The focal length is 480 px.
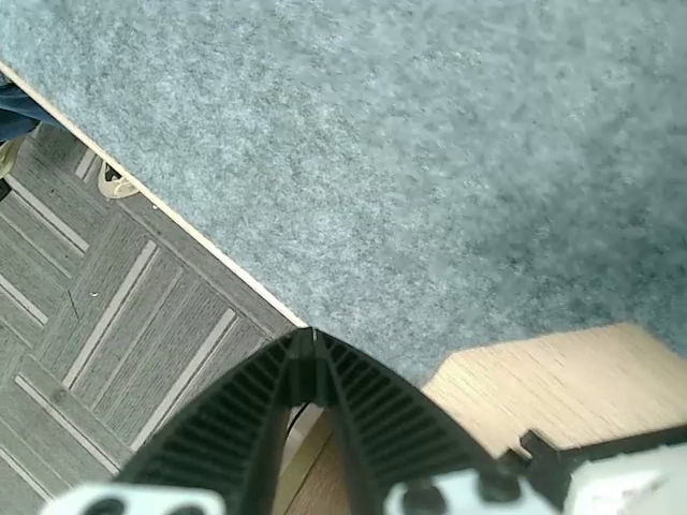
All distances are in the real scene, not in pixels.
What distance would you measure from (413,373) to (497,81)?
132mm

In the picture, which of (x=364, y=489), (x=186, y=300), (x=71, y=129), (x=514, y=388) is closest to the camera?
(x=364, y=489)

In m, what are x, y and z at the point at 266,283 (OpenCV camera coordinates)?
(-0.037, 0.013, 0.240)

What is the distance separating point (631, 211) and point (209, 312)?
3.272 feet

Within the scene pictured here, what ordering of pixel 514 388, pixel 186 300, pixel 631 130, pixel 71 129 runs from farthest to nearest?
pixel 186 300 > pixel 71 129 > pixel 514 388 > pixel 631 130

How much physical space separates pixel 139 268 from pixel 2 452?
0.709 metres

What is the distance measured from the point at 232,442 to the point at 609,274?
0.542 ft

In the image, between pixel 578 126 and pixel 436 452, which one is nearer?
pixel 436 452

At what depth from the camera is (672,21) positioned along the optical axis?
17.4 centimetres

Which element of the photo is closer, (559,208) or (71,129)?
(559,208)

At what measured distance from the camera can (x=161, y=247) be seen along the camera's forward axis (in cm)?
108.4

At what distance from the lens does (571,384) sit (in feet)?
0.697

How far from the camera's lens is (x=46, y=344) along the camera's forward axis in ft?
3.954

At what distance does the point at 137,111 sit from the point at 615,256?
0.227 metres

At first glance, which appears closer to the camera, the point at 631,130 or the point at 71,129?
the point at 631,130

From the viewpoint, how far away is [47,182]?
112.3 cm

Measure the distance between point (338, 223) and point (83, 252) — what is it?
1.084 m

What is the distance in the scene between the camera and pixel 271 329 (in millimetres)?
1057

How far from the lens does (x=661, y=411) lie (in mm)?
203

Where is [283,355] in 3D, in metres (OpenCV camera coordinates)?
(-0.014, 0.024, 0.119)

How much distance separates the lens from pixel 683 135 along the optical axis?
0.179 m

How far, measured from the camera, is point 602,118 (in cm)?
18.6

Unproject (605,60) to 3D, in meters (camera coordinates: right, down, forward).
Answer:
(0.099, -0.074, 0.182)
